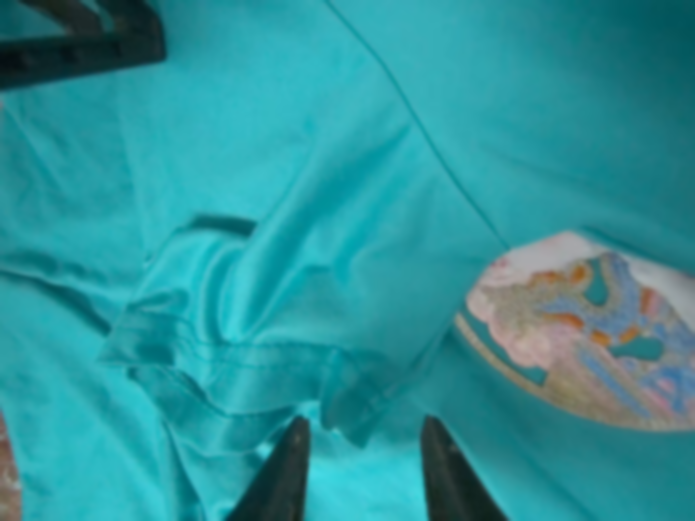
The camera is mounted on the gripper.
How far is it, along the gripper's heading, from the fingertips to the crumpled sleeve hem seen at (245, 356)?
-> 19 mm
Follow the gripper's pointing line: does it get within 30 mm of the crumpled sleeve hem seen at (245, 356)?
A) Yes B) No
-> B)
